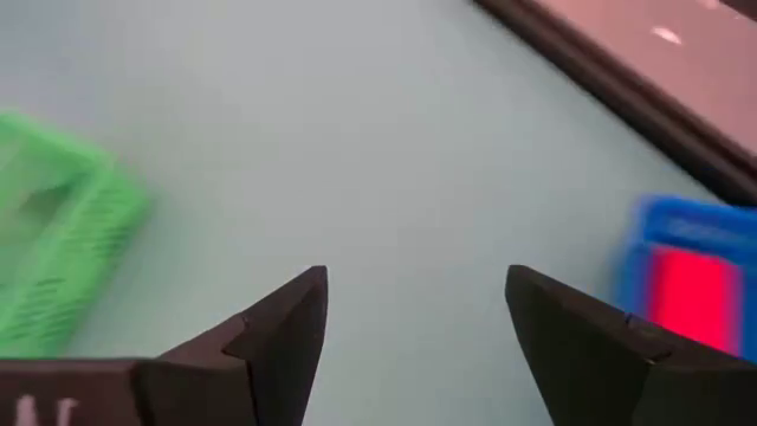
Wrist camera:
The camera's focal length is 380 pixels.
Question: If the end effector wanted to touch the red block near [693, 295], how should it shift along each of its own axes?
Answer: 5.2 inches to the right, then 1.5 inches down, then 2.1 inches forward

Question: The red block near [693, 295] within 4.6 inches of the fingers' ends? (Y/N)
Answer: N

